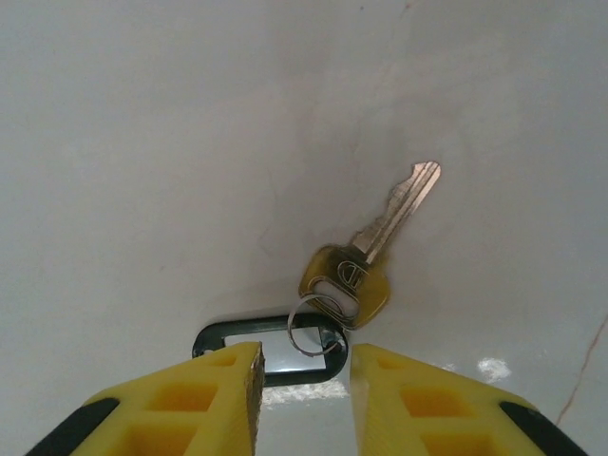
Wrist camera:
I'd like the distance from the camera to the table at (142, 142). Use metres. 0.111 metres
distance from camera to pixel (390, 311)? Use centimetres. 10.8 centimetres
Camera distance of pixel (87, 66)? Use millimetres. 109 millimetres
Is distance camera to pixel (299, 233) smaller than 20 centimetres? yep
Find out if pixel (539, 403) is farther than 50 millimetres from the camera yep
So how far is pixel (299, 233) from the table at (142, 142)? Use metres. 0.054 metres
